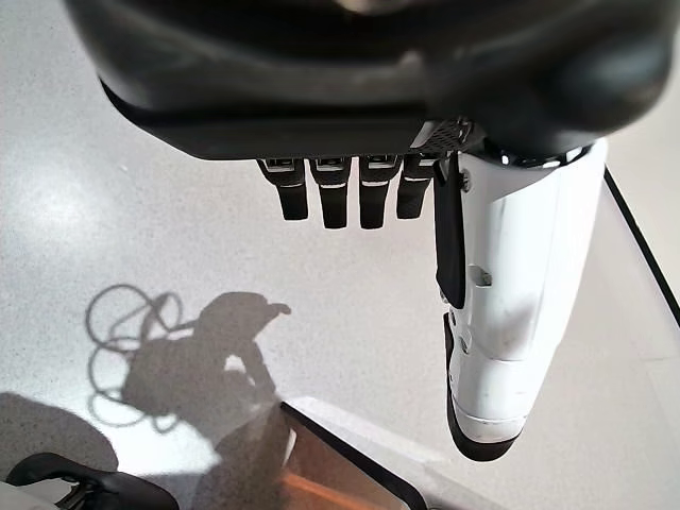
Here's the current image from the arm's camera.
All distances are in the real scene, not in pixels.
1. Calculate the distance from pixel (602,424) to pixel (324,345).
The distance is about 73.3 centimeters.
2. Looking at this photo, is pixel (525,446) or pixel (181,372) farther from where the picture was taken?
Pixel (525,446), by depth.
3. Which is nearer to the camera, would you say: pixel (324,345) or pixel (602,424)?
Pixel (324,345).
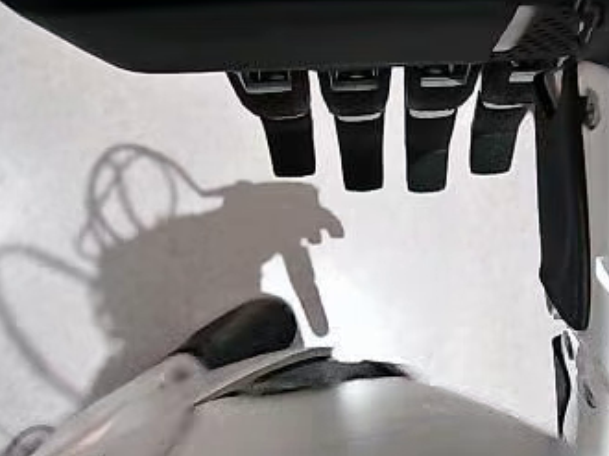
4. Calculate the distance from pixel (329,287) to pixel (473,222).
The distance is about 15.4 centimeters.
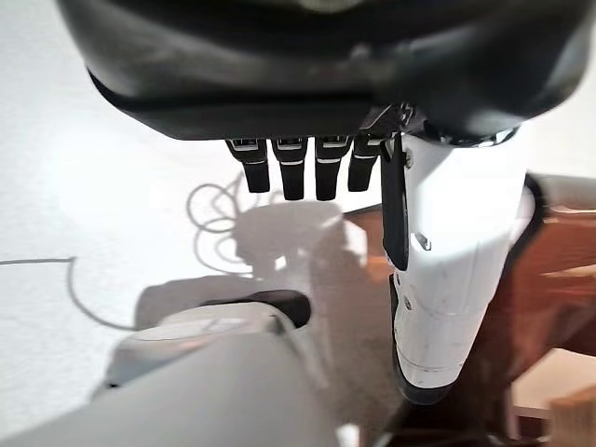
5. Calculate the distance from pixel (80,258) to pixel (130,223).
The distance is about 8.2 centimeters.
